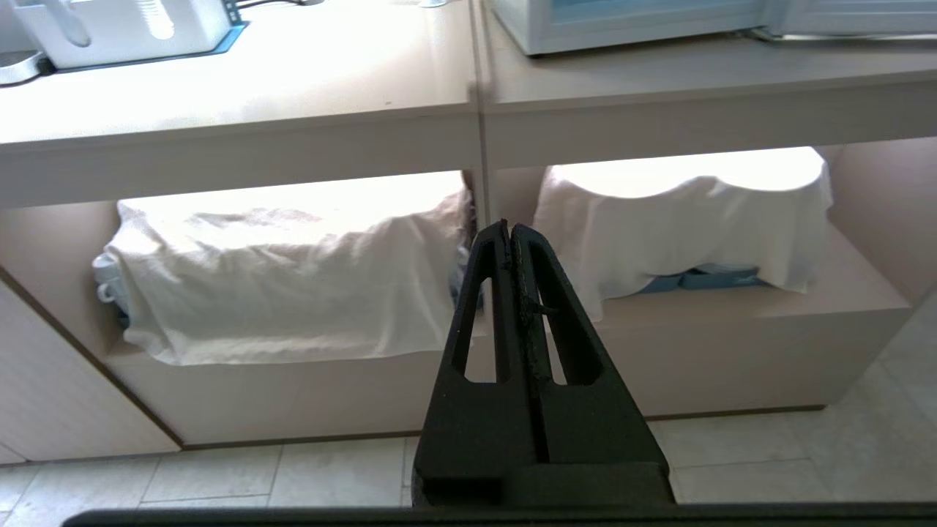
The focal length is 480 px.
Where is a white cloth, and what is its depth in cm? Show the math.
Pixel: (290, 273)
Opposite edges: (127, 288), (455, 260)
Size in pixels = sqrt((455 - 127)**2 + (288 - 260)**2) = 329 px
Real size ~ 66.3 cm
Distance from the camera = focal length * real size / size in pixels = 480 * 66.3 / 329 = 96.7 cm
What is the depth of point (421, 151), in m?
0.655
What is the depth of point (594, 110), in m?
0.617
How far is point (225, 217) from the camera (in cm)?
96.5
